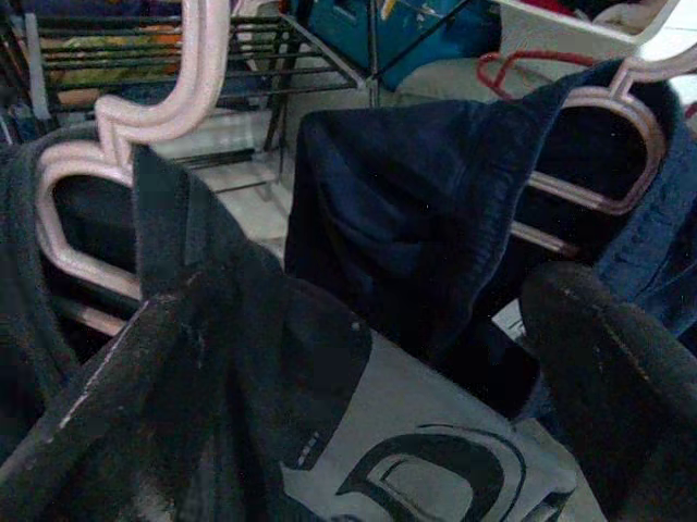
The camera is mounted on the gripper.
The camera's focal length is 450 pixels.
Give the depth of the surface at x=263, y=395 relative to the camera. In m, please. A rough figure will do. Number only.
0.16
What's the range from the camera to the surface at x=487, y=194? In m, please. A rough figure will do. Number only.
0.26
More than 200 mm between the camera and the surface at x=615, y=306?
No.
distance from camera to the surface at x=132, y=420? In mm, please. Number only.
59
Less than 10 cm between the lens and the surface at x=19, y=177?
No.
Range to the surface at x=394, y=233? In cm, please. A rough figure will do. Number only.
31
